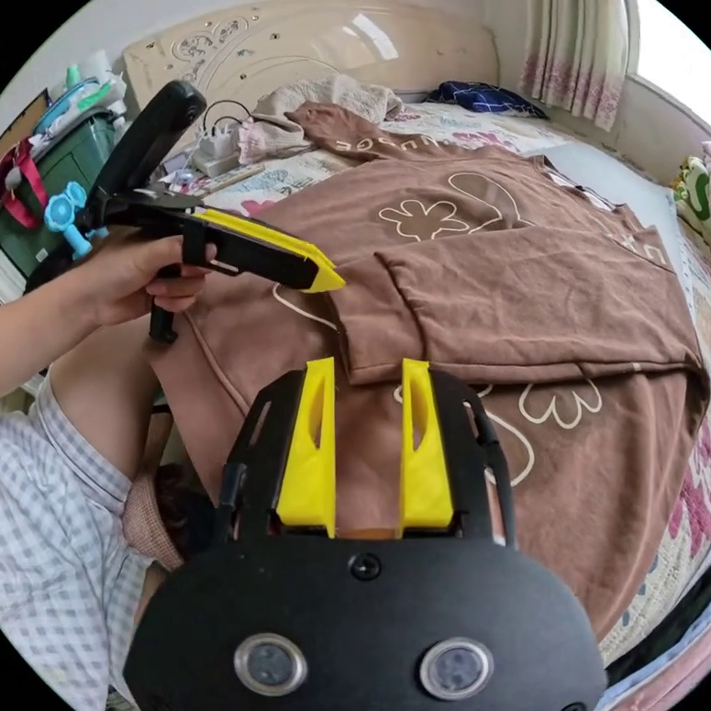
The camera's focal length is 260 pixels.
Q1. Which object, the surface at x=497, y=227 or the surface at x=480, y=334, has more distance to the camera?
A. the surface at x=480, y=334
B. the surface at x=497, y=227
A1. B.

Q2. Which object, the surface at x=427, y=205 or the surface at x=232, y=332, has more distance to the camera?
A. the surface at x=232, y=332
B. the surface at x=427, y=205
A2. B.

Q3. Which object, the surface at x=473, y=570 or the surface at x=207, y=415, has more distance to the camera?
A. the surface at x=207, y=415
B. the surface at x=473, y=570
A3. A.

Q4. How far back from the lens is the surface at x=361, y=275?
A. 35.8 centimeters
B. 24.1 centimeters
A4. A.

